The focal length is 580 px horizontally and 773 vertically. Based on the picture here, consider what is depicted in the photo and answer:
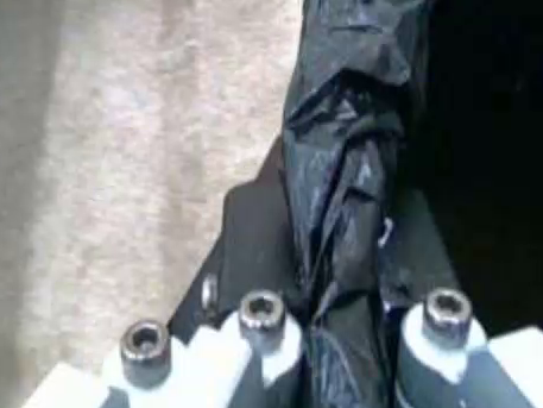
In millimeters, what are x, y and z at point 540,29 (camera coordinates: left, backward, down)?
(-83, -178, -40)

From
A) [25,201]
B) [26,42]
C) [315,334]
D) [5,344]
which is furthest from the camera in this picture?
[26,42]

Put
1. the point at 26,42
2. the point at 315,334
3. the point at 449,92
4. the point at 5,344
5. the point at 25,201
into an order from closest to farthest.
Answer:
the point at 315,334
the point at 449,92
the point at 5,344
the point at 25,201
the point at 26,42

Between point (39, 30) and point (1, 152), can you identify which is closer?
point (1, 152)

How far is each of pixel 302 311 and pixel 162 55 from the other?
684mm

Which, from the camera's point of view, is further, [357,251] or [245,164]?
[245,164]

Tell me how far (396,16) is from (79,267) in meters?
0.537

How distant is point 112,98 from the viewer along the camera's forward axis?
2.389 ft

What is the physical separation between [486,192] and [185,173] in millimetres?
456

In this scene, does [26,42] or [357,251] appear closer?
[357,251]

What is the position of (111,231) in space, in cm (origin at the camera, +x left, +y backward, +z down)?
(16.9, -61.4, 2.2)

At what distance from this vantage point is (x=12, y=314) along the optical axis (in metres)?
0.589

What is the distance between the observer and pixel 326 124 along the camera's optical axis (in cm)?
10.9

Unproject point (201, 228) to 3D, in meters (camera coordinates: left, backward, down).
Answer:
(0.070, -0.587, 0.019)

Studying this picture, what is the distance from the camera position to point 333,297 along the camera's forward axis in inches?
3.77

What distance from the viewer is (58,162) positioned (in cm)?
69.0

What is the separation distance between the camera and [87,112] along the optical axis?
28.50 inches

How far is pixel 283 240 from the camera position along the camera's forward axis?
0.109 m

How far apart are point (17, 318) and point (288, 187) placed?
0.548 metres

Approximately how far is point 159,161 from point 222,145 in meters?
0.074

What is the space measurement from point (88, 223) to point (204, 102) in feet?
0.551

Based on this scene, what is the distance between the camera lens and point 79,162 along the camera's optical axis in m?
0.681

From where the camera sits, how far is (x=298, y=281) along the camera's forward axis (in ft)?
0.331
